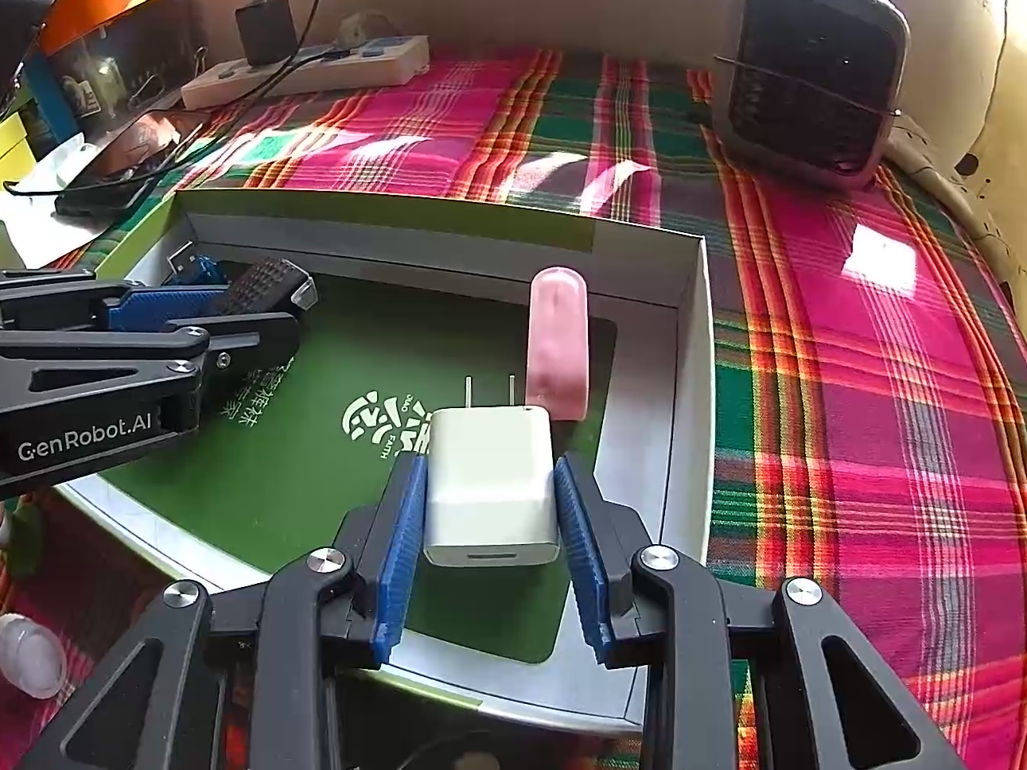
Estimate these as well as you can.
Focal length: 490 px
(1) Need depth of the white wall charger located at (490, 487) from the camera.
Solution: 11.6 centimetres
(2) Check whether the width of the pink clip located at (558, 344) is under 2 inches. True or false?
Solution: true
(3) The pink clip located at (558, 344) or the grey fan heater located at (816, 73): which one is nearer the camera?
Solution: the pink clip
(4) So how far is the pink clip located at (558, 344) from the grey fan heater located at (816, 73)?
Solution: 23.1 centimetres
